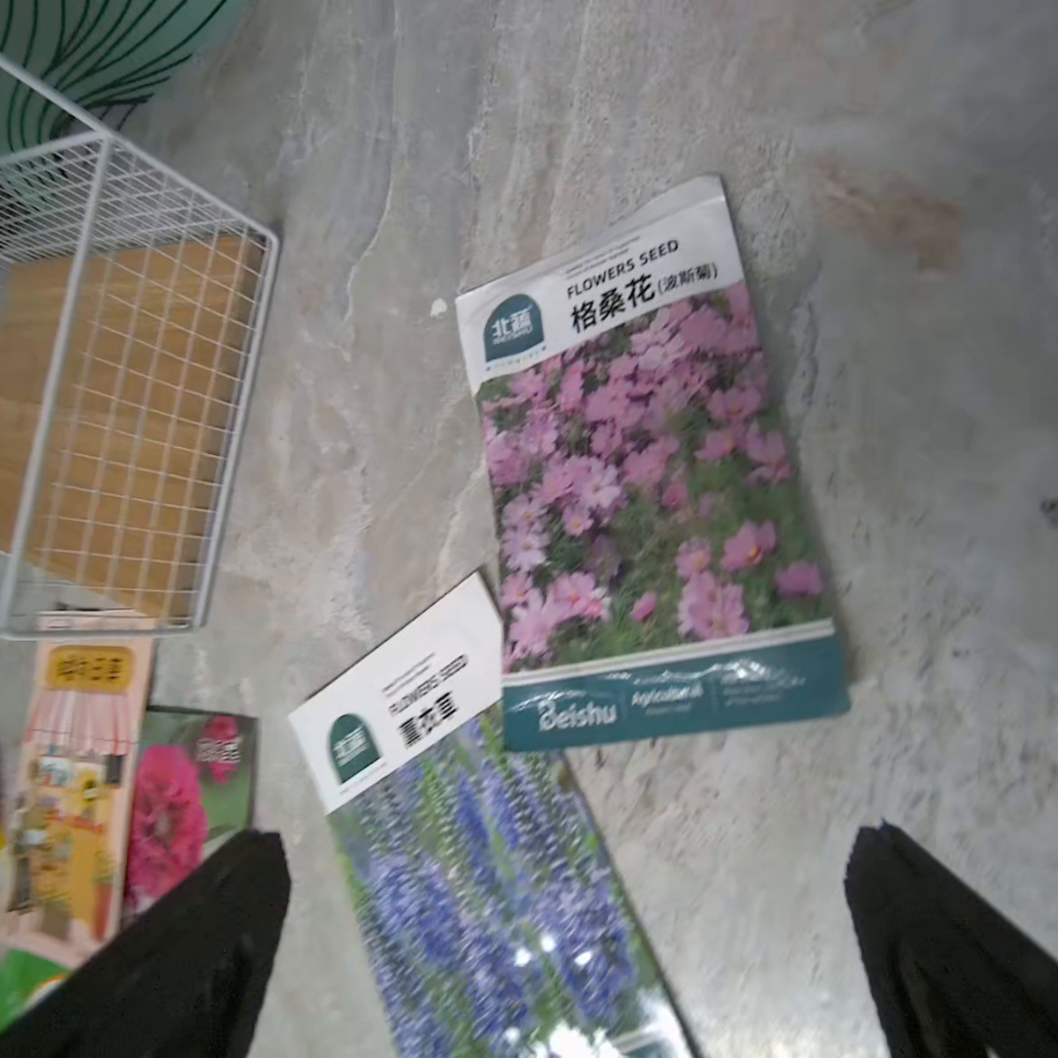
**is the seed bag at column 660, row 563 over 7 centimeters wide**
yes

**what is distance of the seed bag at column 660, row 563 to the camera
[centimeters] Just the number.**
19.8

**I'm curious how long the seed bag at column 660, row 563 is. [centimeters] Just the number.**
16.5

